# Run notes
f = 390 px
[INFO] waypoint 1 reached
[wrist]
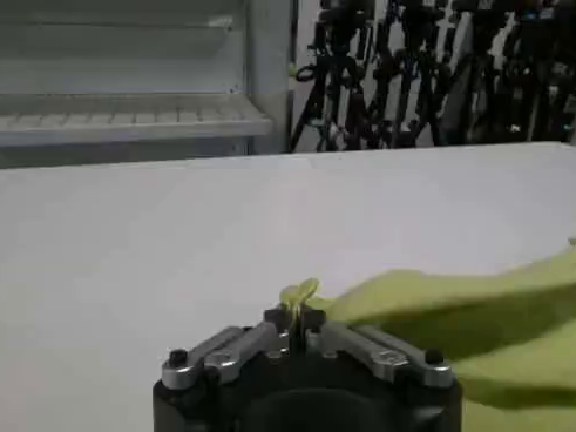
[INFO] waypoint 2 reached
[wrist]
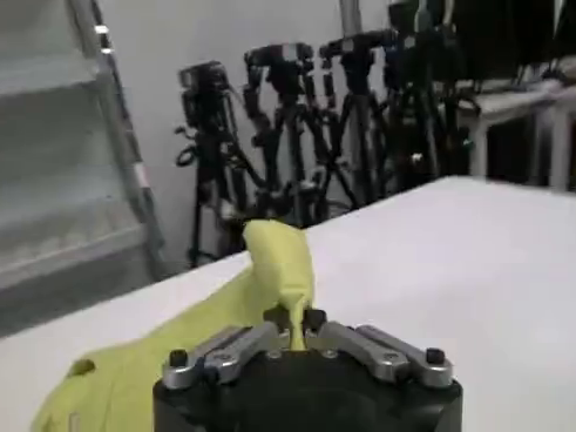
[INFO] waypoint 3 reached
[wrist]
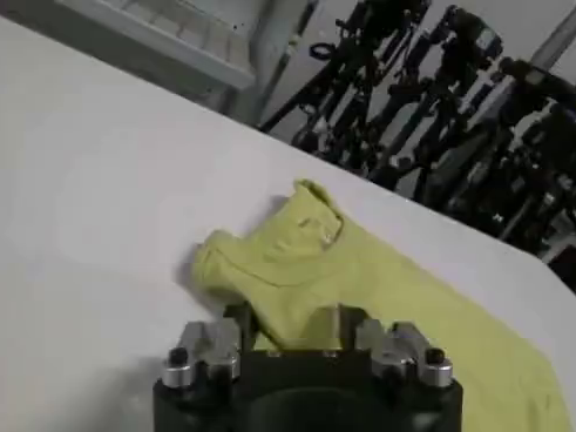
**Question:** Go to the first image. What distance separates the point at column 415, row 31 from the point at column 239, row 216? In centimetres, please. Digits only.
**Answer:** 111.0

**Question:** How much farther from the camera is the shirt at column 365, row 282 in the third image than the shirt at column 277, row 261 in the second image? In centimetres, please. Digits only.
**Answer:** 4.1

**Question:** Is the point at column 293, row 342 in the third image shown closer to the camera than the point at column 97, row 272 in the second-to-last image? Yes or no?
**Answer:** yes

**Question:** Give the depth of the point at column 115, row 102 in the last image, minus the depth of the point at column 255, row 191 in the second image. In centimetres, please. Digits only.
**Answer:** -82.5

